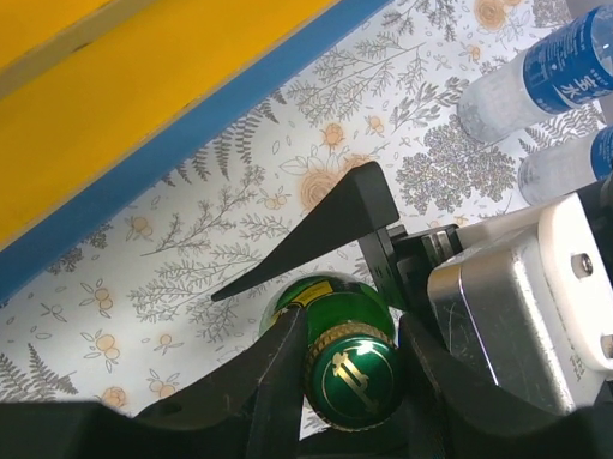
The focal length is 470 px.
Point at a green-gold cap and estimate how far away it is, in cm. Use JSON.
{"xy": [355, 373], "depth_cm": 12.5}
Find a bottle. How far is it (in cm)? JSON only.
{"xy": [595, 55], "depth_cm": 33.3}
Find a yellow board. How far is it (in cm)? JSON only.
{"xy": [61, 130], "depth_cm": 22.3}
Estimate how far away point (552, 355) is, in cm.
9.2
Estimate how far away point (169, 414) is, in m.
0.07
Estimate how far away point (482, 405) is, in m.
0.08
